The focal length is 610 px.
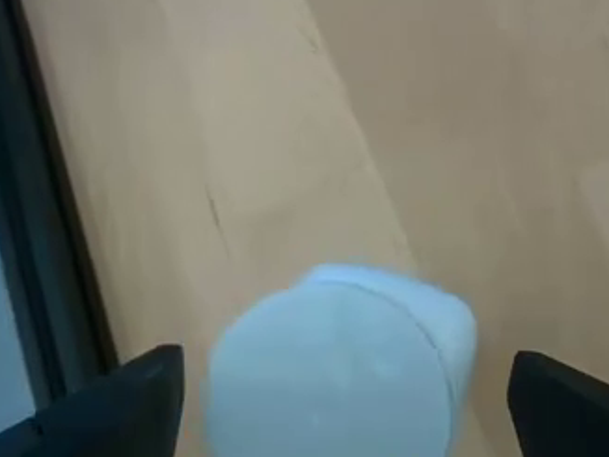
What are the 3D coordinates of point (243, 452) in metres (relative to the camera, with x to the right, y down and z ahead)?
(-0.009, 0.033, 0.087)

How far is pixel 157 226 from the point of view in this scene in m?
0.191

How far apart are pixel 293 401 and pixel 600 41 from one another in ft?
0.437

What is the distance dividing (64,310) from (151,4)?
0.105 metres

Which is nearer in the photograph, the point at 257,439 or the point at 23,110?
the point at 257,439

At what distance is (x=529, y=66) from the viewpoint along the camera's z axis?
167 millimetres

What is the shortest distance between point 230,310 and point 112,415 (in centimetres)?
10.4

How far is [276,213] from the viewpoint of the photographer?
0.180m

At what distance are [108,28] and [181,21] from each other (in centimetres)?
2.8

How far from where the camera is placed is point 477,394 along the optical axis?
155mm

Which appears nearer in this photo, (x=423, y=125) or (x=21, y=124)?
(x=423, y=125)

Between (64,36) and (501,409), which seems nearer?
(501,409)

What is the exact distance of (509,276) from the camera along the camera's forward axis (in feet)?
0.521

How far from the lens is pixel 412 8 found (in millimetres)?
180

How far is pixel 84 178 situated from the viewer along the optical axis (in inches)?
7.93

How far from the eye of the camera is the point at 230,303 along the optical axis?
17.9 cm

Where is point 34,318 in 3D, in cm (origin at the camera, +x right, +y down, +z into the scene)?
(-8.2, 2.7, 18.0)

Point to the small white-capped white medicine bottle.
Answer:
(336,405)
